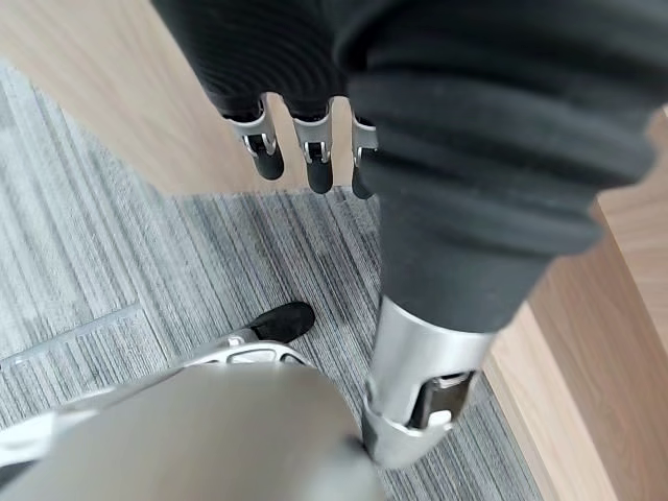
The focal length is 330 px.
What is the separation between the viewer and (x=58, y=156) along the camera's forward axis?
22.94 inches

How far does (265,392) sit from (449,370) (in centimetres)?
10.2

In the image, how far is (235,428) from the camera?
130 millimetres

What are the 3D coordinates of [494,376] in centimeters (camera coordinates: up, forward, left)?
(-20.0, 60.6, -28.4)

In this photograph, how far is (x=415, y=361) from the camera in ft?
0.260

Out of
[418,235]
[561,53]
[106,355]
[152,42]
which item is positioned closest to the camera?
[561,53]

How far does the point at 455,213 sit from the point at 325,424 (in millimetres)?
103

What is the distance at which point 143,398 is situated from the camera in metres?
0.165

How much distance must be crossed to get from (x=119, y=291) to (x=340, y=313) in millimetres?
390

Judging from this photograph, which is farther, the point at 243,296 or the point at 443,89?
the point at 243,296

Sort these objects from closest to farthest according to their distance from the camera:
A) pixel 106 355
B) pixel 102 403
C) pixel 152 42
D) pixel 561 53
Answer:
pixel 561 53, pixel 102 403, pixel 152 42, pixel 106 355

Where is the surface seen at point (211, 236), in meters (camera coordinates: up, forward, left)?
(0.059, 0.597, 0.236)

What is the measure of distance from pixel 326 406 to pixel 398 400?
0.064m

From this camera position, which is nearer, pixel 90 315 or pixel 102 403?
pixel 102 403

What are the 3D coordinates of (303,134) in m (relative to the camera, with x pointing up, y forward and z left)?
(0.059, 0.143, 0.016)

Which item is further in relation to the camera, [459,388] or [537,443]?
[537,443]

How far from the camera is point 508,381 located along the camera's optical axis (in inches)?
23.17

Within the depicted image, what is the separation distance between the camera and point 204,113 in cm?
32.9

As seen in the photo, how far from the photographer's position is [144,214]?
589 mm

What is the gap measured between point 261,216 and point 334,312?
22.6 cm

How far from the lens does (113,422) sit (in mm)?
153

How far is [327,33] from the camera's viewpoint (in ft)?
0.213

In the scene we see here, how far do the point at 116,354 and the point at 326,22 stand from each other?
0.657 metres
